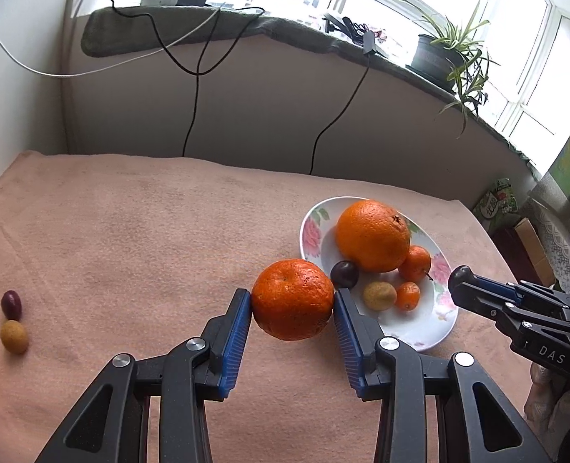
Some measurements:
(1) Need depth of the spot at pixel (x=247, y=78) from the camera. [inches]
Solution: 13.6 in
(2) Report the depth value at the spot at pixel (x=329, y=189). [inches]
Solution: 13.1 in
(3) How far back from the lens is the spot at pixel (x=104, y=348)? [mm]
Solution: 129 mm
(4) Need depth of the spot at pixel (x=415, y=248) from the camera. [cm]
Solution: 23.5 cm
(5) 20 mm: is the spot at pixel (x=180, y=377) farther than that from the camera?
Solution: yes
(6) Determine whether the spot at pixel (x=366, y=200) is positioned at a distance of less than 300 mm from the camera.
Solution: yes
